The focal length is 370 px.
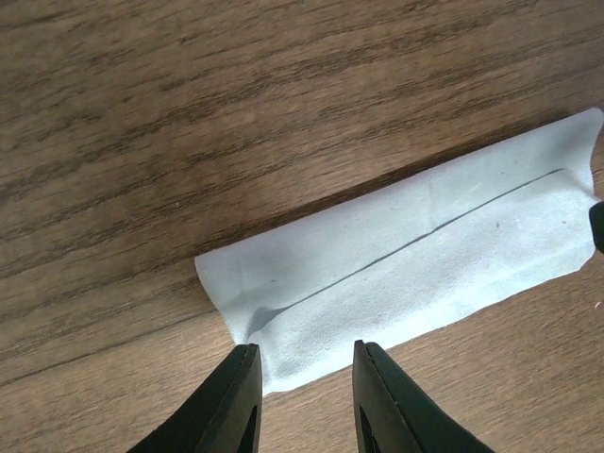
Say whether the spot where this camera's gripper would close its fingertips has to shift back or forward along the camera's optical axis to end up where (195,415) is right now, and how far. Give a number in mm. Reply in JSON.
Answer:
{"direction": "back", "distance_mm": 36}

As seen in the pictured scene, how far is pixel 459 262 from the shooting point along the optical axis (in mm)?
127

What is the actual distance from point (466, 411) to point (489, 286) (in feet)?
0.181

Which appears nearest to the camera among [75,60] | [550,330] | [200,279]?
[75,60]

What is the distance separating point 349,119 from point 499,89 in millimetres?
51

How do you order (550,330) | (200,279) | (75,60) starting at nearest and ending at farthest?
(75,60), (200,279), (550,330)

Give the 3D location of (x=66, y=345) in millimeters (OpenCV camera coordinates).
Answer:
(-74, 36, 113)

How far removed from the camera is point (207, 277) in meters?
0.115

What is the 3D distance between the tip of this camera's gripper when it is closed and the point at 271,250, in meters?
0.037

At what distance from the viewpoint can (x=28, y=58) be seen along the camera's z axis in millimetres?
93

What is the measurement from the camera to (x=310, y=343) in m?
0.123

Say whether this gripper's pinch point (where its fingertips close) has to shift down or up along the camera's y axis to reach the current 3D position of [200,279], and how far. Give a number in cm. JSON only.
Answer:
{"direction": "up", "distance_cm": 1.9}

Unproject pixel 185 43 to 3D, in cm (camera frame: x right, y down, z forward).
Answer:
(-3.2, -5.0, 9.9)

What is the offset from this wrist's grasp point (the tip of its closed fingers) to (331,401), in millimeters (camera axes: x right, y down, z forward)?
(9, 29, 40)

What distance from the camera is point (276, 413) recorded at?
13.2cm

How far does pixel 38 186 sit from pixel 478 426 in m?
0.180

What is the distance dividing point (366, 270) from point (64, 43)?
0.350ft

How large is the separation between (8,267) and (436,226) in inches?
5.15

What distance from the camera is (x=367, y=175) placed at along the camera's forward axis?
0.116 metres

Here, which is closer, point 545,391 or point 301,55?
point 301,55

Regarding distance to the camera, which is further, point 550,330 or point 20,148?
point 550,330

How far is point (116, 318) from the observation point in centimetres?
11.3

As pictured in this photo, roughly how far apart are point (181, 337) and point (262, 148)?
65mm

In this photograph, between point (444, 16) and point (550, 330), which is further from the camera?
point (550, 330)

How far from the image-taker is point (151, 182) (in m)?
0.106

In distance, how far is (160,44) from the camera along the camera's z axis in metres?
0.098

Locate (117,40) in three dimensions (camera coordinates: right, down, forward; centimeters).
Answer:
(-4.9, -5.0, 9.6)
